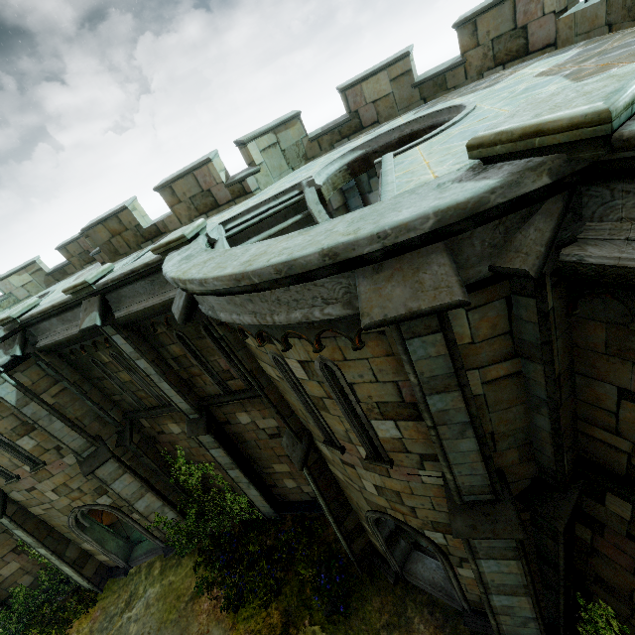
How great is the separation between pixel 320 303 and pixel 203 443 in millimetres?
9142

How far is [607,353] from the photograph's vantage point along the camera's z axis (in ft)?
10.9

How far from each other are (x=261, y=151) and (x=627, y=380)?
9.84m

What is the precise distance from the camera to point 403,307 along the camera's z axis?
2740 millimetres

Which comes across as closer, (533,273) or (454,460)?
(533,273)

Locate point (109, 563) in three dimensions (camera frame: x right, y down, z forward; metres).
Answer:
(-8.73, 10.31, 13.34)

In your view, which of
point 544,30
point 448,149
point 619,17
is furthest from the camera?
point 544,30

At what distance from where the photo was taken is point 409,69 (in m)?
9.27

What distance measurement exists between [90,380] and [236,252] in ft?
32.2

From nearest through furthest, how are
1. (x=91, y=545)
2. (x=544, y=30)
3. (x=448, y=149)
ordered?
(x=448, y=149)
(x=544, y=30)
(x=91, y=545)

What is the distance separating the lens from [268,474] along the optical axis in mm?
11695

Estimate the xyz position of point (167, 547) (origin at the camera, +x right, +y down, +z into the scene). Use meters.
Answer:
(-6.22, 9.51, 13.15)

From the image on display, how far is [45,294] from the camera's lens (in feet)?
46.5

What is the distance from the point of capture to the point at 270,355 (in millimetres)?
5133

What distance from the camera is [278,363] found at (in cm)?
527

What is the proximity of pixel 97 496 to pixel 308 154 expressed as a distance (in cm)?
1430

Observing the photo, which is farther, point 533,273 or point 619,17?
point 619,17

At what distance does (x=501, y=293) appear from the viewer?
129 inches

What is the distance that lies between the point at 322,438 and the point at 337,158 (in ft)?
22.2

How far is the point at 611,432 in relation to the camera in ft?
12.9

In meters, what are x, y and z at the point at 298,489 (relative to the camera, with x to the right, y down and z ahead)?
(-0.72, 6.40, 11.80)

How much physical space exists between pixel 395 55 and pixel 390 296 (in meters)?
10.2

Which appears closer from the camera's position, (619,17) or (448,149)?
(448,149)
